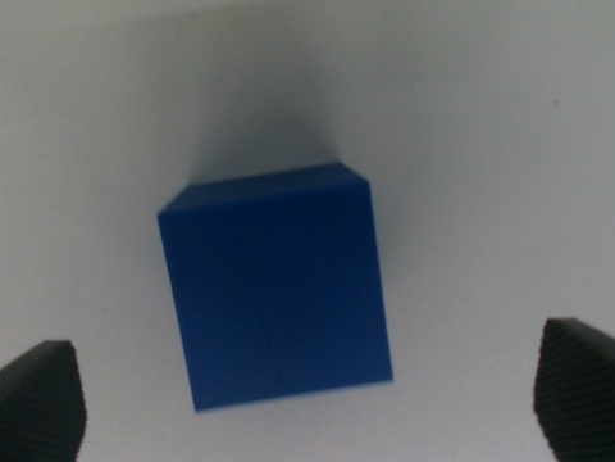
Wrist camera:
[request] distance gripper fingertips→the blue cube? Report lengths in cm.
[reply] 2.4 centimeters
